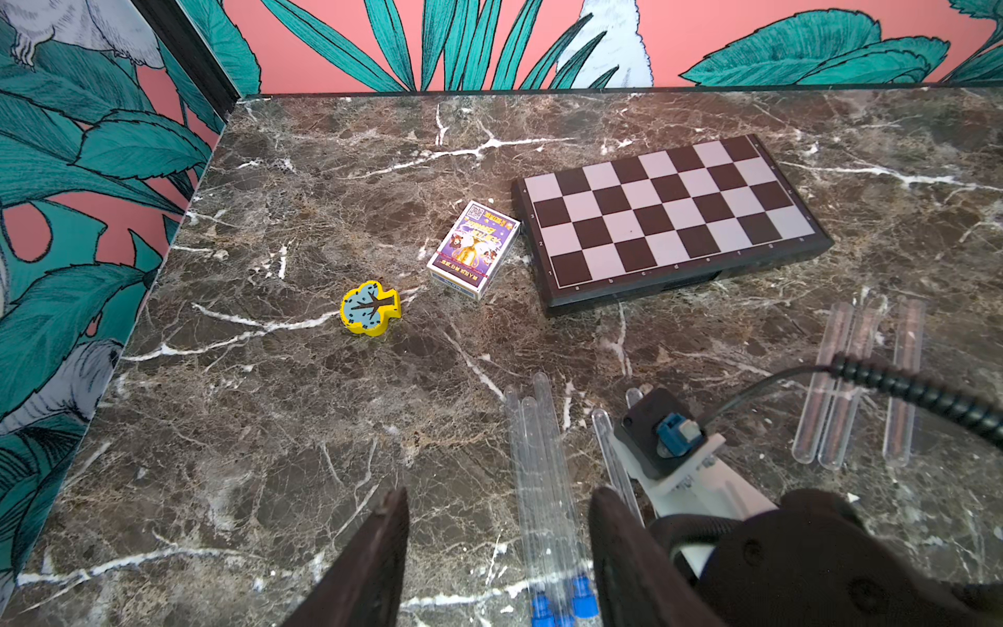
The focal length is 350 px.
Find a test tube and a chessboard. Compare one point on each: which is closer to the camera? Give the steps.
Test tube: at (900, 421), depth ≈ 28.9 cm
Chessboard: at (670, 218), depth ≈ 34.8 cm
Compare the depths: 28.9 < 34.8
Closer: test tube
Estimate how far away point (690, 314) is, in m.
0.337
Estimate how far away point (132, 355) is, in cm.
33.1
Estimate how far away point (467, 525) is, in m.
0.269
